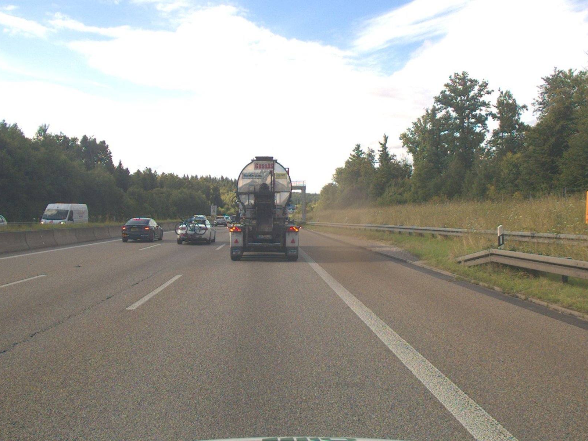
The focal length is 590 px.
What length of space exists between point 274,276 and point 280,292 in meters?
3.27

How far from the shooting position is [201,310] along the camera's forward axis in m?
9.84

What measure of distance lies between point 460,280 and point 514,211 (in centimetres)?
1302

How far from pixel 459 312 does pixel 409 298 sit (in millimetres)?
1647

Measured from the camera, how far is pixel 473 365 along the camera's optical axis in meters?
6.24

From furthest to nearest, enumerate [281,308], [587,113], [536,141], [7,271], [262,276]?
[536,141] → [587,113] → [7,271] → [262,276] → [281,308]

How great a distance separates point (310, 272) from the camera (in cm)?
1648

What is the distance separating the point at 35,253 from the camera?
2405 centimetres

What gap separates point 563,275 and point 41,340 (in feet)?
32.6

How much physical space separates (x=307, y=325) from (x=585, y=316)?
4.51m

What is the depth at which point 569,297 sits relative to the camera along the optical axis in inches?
410

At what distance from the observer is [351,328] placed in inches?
328

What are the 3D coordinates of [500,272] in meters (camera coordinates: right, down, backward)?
(5.00, 1.20, -14.50)

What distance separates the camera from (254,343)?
716cm

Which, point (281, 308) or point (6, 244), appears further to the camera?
point (6, 244)

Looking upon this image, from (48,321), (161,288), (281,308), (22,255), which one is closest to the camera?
(48,321)

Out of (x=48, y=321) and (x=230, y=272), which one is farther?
(x=230, y=272)

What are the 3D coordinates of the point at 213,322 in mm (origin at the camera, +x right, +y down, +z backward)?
(-1186, 1431, -8713)

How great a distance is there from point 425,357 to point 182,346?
281 centimetres

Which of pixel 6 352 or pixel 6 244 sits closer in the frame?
pixel 6 352

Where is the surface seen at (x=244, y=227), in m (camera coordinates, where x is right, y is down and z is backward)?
(-1.72, 0.23, -20.53)

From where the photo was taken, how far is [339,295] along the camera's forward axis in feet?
39.0

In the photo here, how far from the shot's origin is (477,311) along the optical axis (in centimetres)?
995
